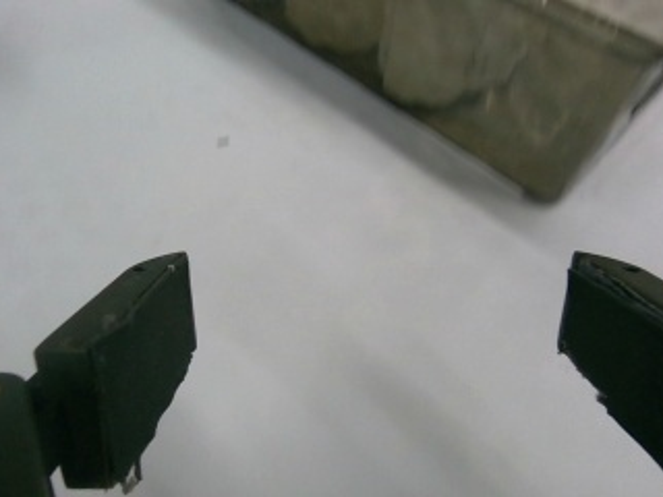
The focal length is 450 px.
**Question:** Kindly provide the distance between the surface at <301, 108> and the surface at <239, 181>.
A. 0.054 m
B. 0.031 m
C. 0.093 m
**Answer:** A. 0.054 m

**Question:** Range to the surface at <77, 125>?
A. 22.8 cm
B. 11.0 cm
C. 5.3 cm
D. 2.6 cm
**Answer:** A. 22.8 cm

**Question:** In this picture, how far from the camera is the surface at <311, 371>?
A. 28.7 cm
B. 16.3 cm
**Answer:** B. 16.3 cm

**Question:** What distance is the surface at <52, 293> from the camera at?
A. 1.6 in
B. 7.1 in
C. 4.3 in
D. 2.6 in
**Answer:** B. 7.1 in

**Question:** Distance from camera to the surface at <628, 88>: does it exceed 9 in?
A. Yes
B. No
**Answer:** B. No

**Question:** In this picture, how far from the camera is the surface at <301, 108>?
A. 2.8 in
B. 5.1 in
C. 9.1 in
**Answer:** C. 9.1 in

